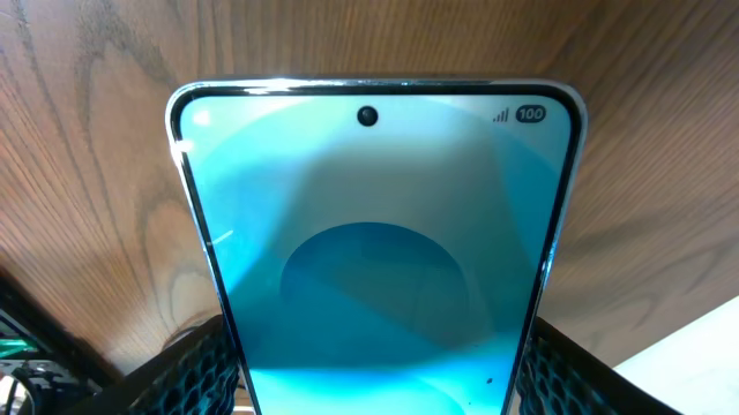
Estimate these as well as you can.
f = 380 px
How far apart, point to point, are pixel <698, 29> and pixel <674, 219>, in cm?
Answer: 17.1 cm
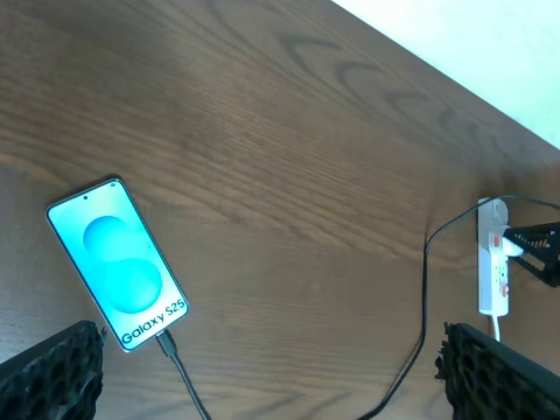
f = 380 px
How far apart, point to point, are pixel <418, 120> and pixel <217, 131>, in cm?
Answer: 36.9 cm
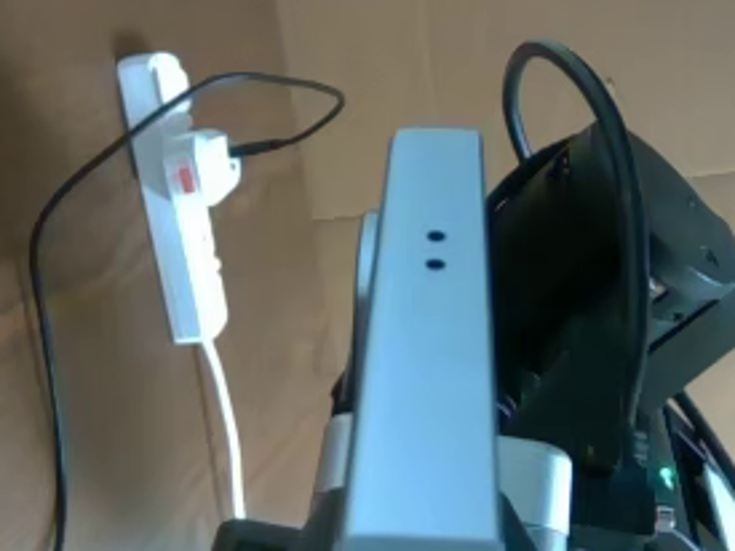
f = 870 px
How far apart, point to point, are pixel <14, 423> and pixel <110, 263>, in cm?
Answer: 13.9 cm
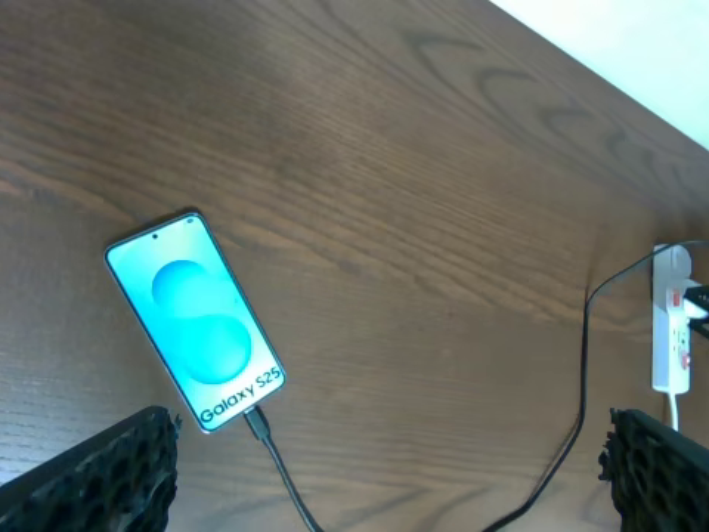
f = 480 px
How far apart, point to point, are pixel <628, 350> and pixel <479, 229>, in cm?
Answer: 29.4 cm
